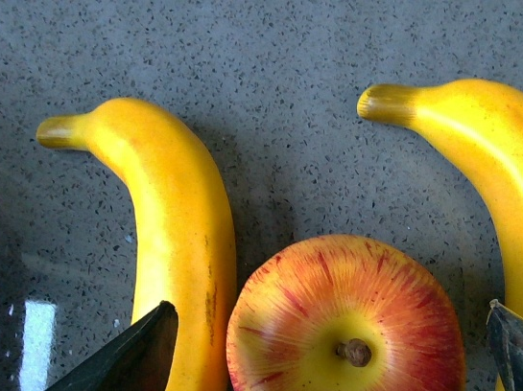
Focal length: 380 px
up or down in the cam view to aim at the banana at (167, 170) -> Up
Please say whether the banana at (167, 170) lies to the right of the robot's hand. -> No
How distant is the apple from the gripper fingertips? Give it in centimetres. -> 1.3 cm
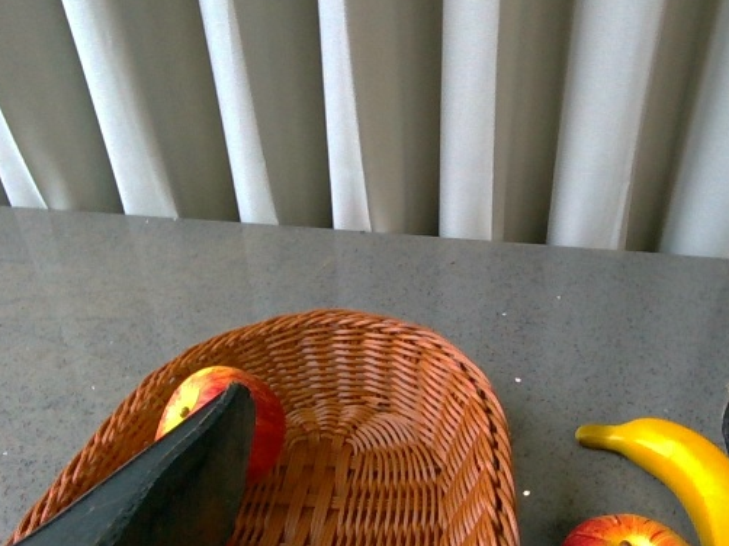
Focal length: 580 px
up or down in the cam view to aim at the banana at (665, 447) -> Down
Please say whether the banana at (665, 447) lies to the right of the robot's hand. -> Yes
How distant is the wicker basket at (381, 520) from the gripper fingertips? Give it in centimetres. -> 27.1 cm
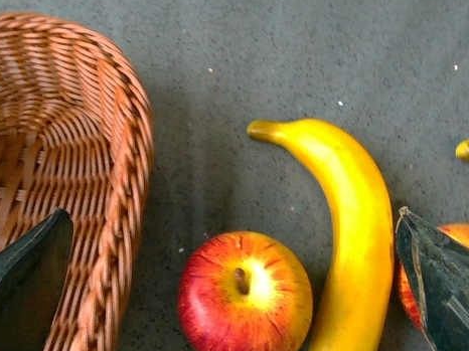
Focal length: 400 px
up or down in the cam view to aim at the apple at (246, 302) -> Down
Please say whether the wicker basket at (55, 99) lies to the right of the robot's hand. -> No
How distant is the banana at (352, 309) from the gripper fingertips? Give it in centimetres. -> 16.2 cm
